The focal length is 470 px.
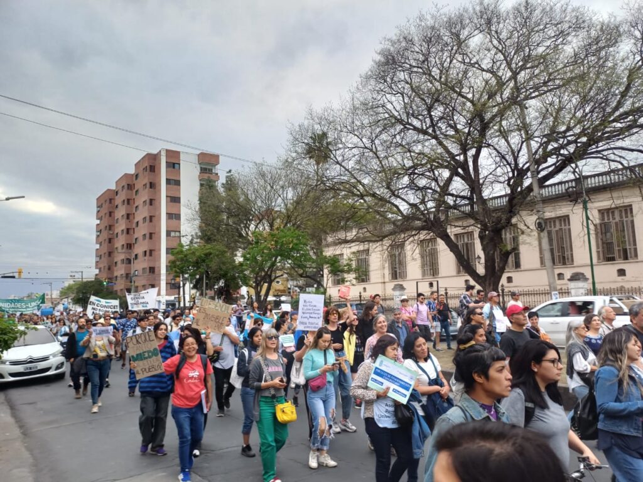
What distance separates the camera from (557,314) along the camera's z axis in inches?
567

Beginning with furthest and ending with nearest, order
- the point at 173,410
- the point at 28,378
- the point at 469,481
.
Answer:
the point at 28,378 → the point at 173,410 → the point at 469,481

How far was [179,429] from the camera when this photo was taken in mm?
5609

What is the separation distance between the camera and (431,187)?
2069cm

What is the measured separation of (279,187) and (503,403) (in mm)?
33890

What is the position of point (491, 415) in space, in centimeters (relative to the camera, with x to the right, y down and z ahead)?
(112, 114, 310)

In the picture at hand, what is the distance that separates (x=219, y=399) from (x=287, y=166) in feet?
68.5

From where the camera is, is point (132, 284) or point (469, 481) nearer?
point (469, 481)

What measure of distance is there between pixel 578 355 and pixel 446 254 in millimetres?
35693

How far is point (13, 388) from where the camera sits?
522 inches

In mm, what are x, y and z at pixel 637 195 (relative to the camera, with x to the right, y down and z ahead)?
(18337, -2646, 27516)

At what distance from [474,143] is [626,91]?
5.33 m

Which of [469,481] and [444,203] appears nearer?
[469,481]

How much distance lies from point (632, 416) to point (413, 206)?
17.5 m

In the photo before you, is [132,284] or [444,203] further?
[132,284]

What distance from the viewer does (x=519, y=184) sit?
20281mm

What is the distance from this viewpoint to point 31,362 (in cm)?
1330

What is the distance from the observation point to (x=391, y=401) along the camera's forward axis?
455 cm

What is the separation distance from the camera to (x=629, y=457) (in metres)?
3.61

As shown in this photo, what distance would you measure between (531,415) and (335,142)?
19.9 metres

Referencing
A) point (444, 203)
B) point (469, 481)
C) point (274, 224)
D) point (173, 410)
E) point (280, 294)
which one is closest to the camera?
point (469, 481)

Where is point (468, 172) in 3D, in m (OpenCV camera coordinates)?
(6.48, -3.02, 20.83)

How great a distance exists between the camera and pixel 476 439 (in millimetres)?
1230
